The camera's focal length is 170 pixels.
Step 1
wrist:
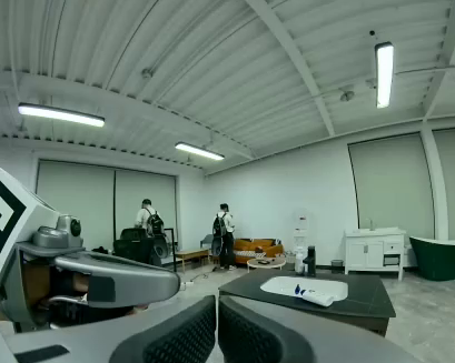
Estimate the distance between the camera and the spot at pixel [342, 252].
About 2.86 metres
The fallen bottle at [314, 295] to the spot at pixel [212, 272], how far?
About 3.36 metres
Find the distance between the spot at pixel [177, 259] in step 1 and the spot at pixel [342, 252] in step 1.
About 3.72 metres
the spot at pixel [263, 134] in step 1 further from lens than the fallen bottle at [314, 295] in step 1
Yes
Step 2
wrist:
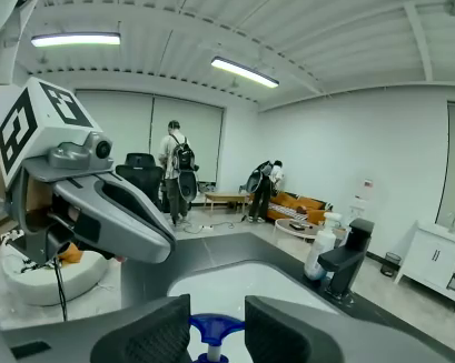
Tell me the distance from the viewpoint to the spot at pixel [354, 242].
About 0.29 metres
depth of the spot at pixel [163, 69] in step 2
About 3.12 metres
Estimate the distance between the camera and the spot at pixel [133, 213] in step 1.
About 3.81 metres
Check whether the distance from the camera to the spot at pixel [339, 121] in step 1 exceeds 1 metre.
Yes
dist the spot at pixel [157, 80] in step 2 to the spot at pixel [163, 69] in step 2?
About 0.39 metres
